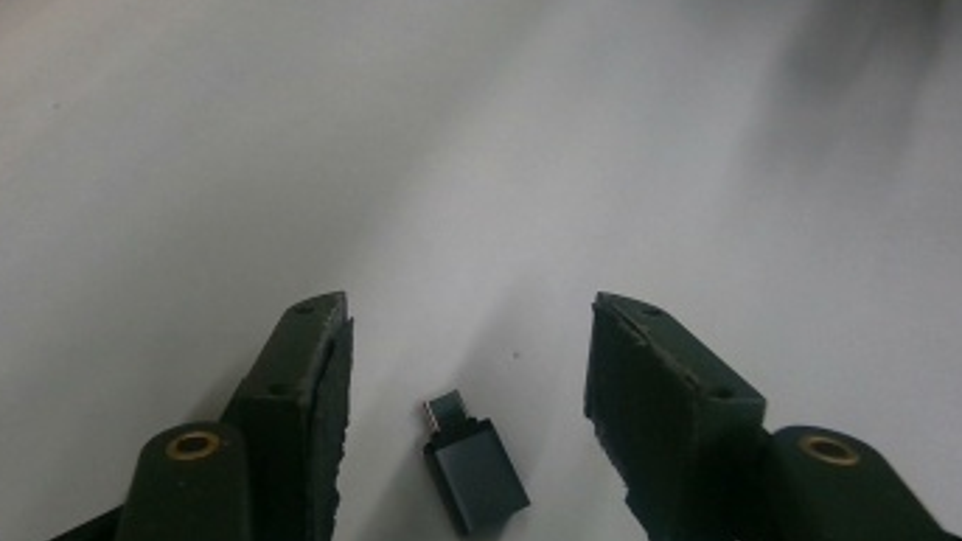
Q: Estimate the actual length of the small dark adapter.
A: Around 2.6 cm
Q: Any idea how wide the small dark adapter is?
A: Around 1.5 cm
